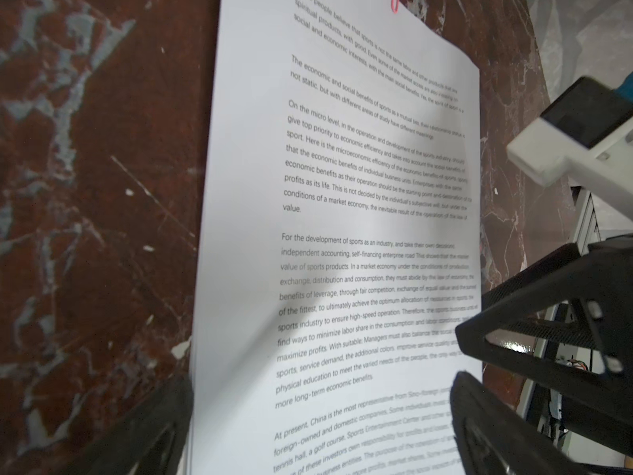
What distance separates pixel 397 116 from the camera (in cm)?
16.7

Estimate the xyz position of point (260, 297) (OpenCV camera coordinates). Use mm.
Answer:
(-24, 24, 116)

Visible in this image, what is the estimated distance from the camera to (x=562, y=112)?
141 mm

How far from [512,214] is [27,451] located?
1.137 ft

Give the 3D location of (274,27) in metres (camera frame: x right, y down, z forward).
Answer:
(-0.019, -0.089, 0.120)

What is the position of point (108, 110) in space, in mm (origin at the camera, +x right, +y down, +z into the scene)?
(-69, -39, 88)

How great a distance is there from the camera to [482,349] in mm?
149

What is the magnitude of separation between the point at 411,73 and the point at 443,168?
65 mm

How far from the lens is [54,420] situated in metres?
0.080

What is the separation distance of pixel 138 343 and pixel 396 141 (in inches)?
6.37

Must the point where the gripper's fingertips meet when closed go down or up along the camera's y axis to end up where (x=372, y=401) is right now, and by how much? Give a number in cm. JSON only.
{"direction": "down", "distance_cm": 3.8}

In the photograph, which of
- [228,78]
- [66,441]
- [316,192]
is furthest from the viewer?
[316,192]

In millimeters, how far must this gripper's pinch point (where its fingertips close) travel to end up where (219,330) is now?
44

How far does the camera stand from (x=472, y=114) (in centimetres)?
22.0

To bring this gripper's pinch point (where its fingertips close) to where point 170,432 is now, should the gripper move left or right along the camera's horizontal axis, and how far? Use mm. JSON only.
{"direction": "left", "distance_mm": 47}

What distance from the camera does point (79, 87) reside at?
8.4cm

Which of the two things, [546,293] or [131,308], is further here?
[546,293]

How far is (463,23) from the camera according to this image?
217mm

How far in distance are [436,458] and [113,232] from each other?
0.750ft

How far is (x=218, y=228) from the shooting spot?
4.19 inches

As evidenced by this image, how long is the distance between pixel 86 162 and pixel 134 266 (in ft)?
0.111

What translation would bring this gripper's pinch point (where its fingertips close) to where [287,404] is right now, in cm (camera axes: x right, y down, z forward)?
(-1.4, 2.2, 2.8)

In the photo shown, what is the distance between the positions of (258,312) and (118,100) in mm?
88

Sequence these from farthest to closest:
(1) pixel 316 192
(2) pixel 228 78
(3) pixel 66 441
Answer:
1. (1) pixel 316 192
2. (2) pixel 228 78
3. (3) pixel 66 441

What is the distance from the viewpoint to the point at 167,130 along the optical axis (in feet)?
0.320

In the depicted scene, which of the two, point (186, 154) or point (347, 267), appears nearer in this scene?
point (186, 154)

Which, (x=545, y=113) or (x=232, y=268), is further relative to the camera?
(x=545, y=113)
